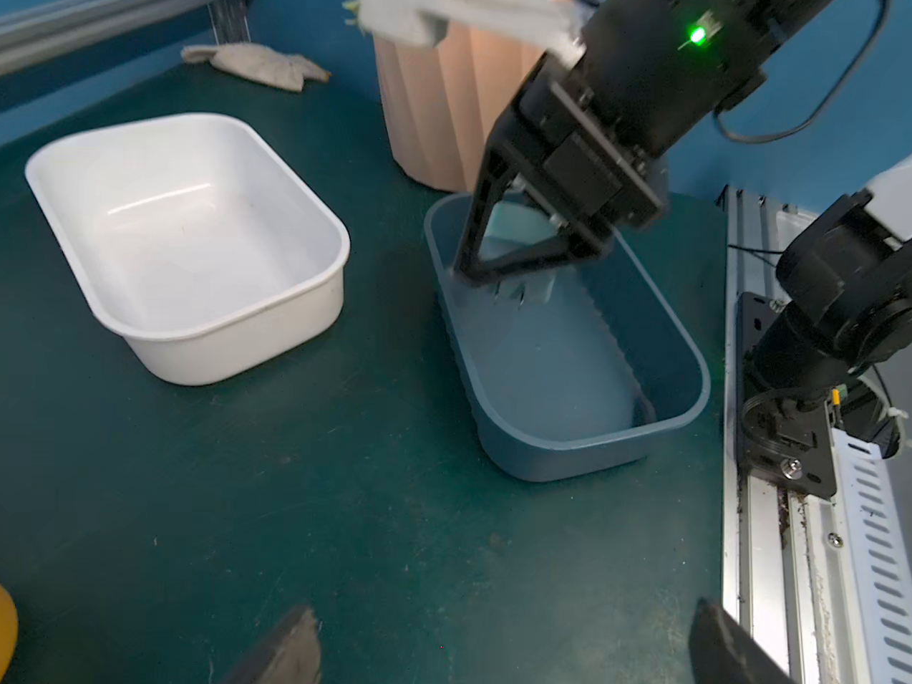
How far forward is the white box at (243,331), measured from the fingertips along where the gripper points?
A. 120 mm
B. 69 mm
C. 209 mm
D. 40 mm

C.

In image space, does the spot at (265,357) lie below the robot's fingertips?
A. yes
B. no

B.

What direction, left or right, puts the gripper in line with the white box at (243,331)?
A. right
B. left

B.

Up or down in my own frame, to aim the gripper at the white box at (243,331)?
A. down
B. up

A.

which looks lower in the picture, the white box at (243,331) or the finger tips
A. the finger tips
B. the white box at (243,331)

A.

